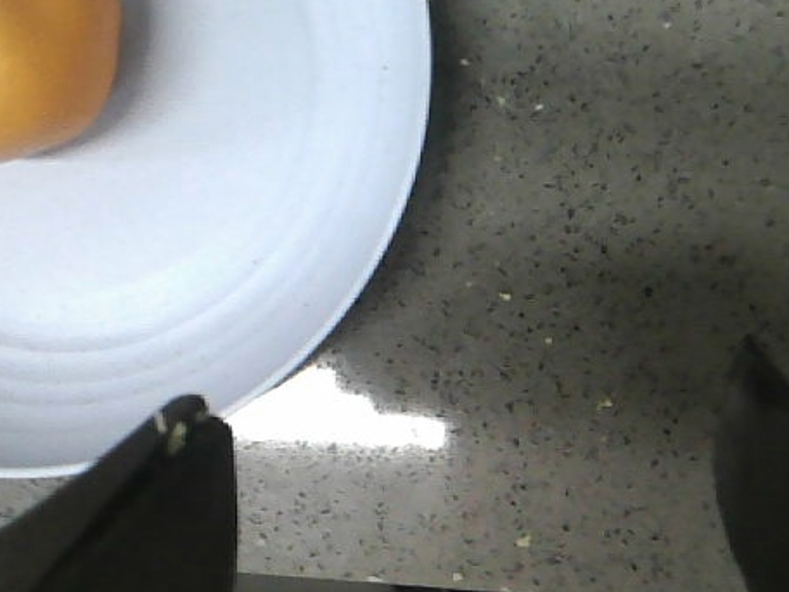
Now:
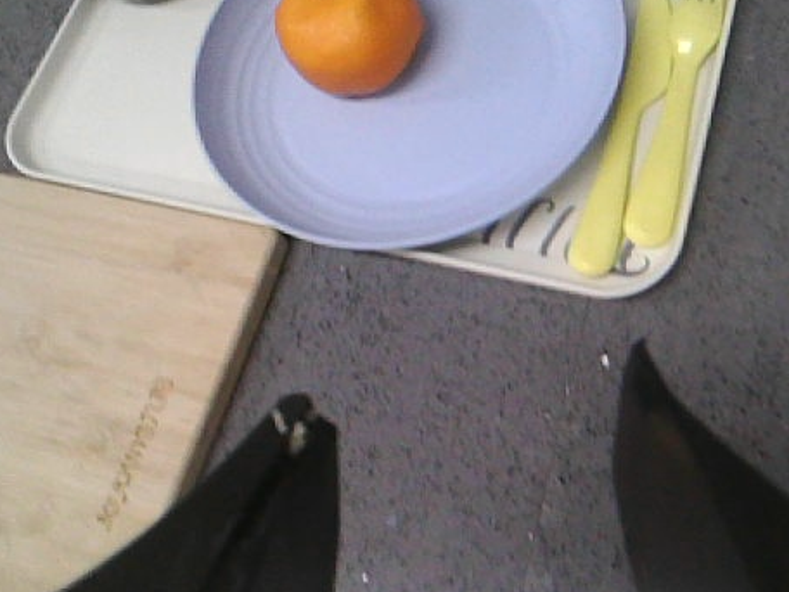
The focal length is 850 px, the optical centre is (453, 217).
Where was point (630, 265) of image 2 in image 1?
out of view
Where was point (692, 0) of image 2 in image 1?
out of view
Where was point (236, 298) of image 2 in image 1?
out of view
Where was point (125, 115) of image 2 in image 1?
out of view
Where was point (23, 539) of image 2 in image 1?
out of view
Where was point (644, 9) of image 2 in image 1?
out of view
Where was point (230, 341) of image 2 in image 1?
out of view
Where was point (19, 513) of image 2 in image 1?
out of view
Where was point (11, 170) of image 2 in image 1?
out of view
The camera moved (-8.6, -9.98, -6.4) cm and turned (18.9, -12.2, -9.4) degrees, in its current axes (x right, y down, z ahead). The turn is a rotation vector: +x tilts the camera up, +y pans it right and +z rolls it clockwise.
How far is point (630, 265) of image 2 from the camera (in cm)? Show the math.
In image 1: out of view, so can't triangulate
Estimated depth ≈ 38.8 cm
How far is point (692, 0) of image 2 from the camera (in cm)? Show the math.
In image 1: out of view, so can't triangulate
Estimated depth ≈ 43.4 cm
